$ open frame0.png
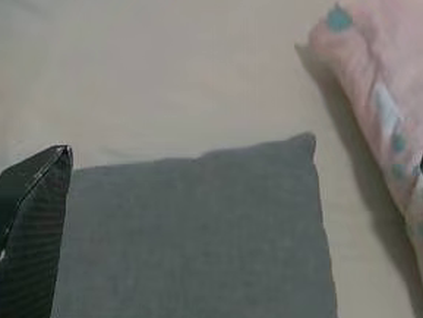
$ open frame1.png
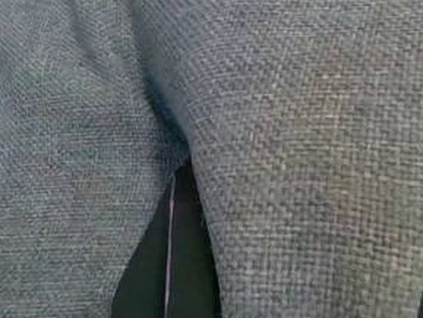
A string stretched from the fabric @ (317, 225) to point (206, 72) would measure 0.029 m.
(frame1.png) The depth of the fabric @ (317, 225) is 0.069 m.
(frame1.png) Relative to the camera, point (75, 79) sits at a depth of 0.111 m.
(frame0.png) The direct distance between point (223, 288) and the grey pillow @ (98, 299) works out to 0.076 m.
